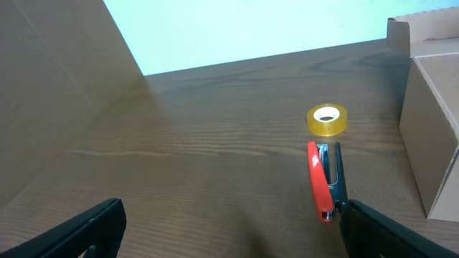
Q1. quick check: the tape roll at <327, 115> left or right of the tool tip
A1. Right for the tape roll at <327, 115>.

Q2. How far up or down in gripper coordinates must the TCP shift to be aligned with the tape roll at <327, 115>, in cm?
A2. Move the gripper 6.0 centimetres down.

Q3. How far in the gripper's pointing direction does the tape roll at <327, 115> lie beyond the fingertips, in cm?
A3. 24.6 centimetres forward.

